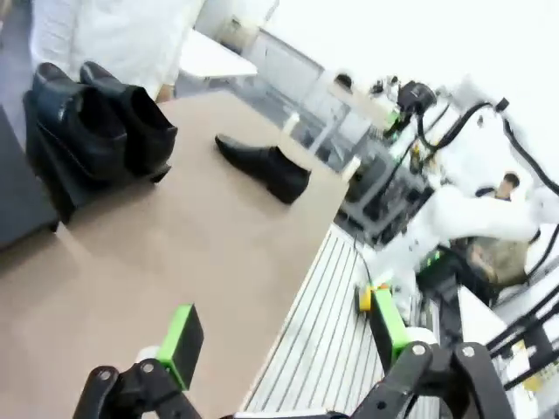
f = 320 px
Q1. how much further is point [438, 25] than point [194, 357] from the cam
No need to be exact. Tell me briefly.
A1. Close to 3.21 m.

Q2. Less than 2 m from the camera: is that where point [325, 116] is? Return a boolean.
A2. False

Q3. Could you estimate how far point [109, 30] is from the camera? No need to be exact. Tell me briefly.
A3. Roughly 0.55 m from the viewpoint.

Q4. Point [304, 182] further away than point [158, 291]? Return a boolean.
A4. True

